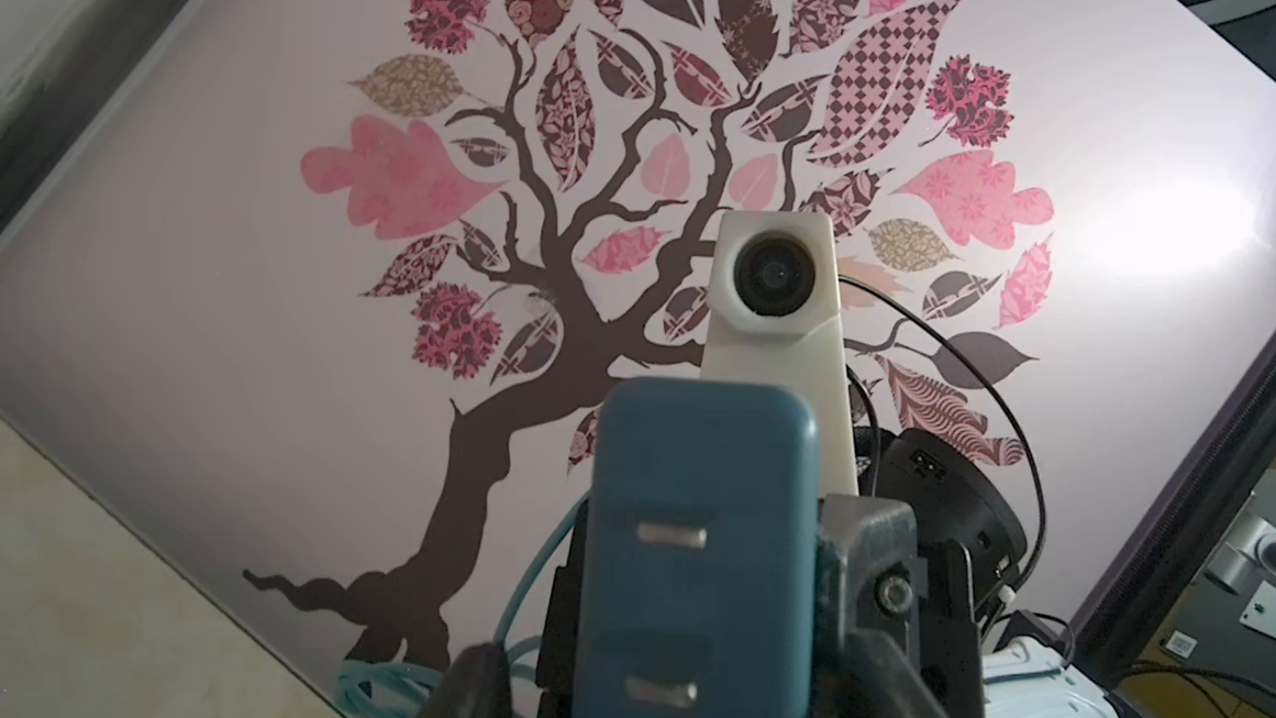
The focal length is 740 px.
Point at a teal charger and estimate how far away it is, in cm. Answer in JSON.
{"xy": [690, 708], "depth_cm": 8.0}
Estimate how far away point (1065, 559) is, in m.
0.684
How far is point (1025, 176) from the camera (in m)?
0.703
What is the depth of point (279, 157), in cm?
69.5
